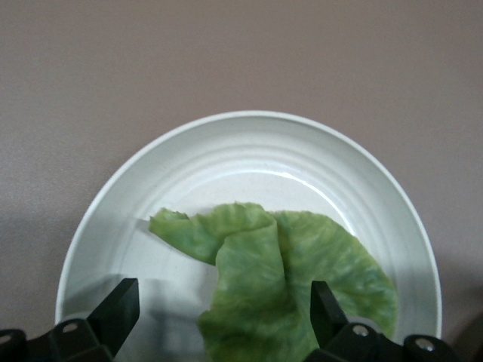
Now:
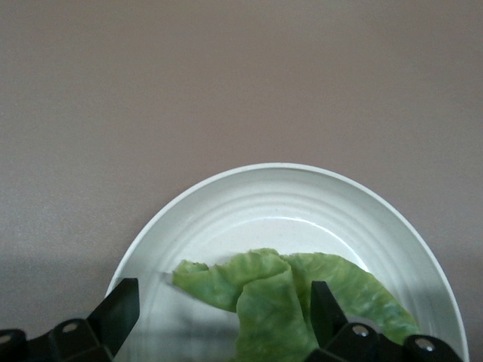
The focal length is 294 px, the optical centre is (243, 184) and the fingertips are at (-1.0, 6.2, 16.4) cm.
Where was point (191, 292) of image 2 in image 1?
[168, 241]
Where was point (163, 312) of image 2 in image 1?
[137, 259]
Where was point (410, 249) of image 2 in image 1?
[399, 215]
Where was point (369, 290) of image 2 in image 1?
[352, 253]
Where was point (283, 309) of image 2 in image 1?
[265, 264]
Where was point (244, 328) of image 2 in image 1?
[223, 281]
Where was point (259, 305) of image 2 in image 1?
[240, 258]
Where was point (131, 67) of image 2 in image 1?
out of view
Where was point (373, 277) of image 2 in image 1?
[358, 241]
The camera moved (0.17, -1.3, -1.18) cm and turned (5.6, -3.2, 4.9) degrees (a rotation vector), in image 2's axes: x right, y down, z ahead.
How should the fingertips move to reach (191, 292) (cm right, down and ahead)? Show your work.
Same point in image 1: (168, 241)
Lens distortion: small
With the camera's turn undone = (168, 241) rotated by (-5.6, 3.2, -4.9) degrees = (190, 276)
Disparity in y = 276 − 292 = -16 px
Pixels from centre = 276 − 184 = 92 px
Depth = (focal length × move down − pixels from centre × move ahead) / disparity = (294 × (-1.3) − 92 × (-1.18)) / (-16) = (-382.2 − (-108.56)) / (-16) = -273.64 / (-16) = 17.1 cm
Right of the camera = (x − centre x) × depth / focal length = (191 − 243) × 17.1 / 294 = -3.0 cm
Down from the camera = (y − centre y) × depth / focal length = (292 − 184) × 17.1 / 294 = 6.3 cm
From the fingertips = (right, down, depth) − fingertips = (-3.0, 6.3, 17.1) − (-1.0, 6.2, 16.4) = (-2.0, 0.1, 0.7) cm
Between the fingers? maybe
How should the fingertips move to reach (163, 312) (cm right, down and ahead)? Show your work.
Same point in image 1: (137, 259)
Lens distortion: small
With the camera's turn undone = (137, 259) rotated by (-5.6, 3.2, -4.9) degrees = (160, 297)
Disparity in y = 297 − 312 = -15 px
Pixels from centre = 297 − 184 = 113 px
Depth = (focal length × move down − pixels from centre × move ahead) / disparity = (294 × (-1.3) − 113 × (-1.18)) / (-15) = (-382.2 − (-133.34)) / (-15) = -248.86 / (-15) = 16.6 cm
Right of the camera = (x − centre x) × depth / focal length = (163 − 243) × 16.6 / 294 = -4.5 cm
Down from the camera = (y − centre y) × depth / focal length = (312 − 184) × 16.6 / 294 = 7.2 cm
From the fingertips = (right, down, depth) − fingertips = (-4.5, 7.2, 16.6) − (-1.0, 6.2, 16.4) = (-3.5, 1.0, 0.2) cm
Between the fingers? maybe
